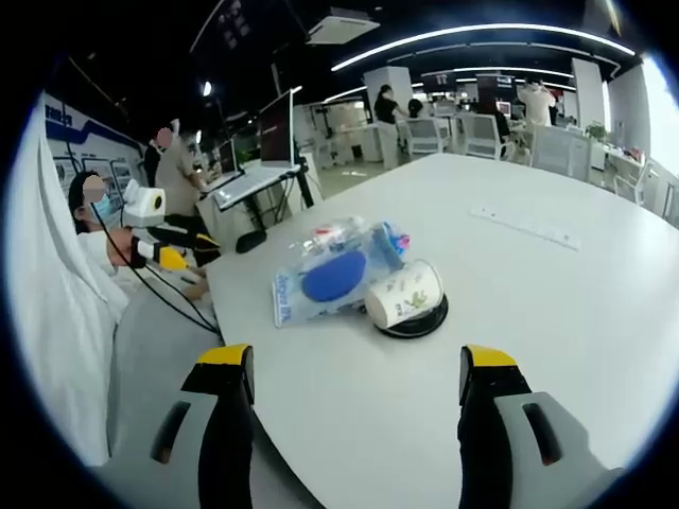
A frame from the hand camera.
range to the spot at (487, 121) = 187 cm
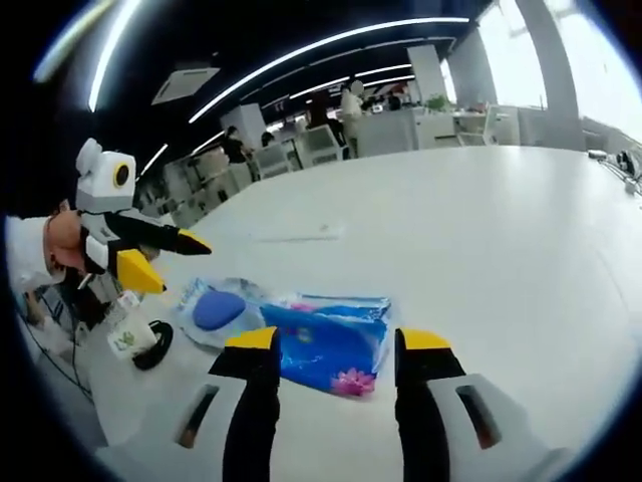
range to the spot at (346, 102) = 216 cm
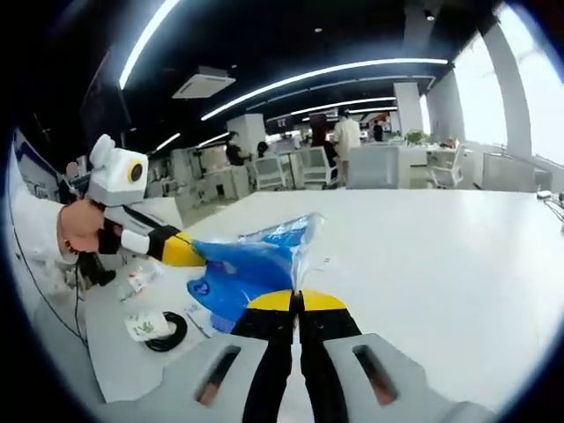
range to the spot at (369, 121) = 493 cm
